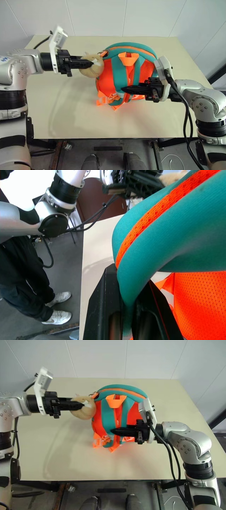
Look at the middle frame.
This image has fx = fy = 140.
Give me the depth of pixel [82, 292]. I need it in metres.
approximately 0.359 m
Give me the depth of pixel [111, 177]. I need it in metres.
approximately 0.210 m
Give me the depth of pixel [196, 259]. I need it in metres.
approximately 0.065 m
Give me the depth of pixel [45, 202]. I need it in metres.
approximately 0.302 m
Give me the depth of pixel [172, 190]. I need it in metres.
approximately 0.060 m
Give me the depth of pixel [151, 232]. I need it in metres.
approximately 0.055 m
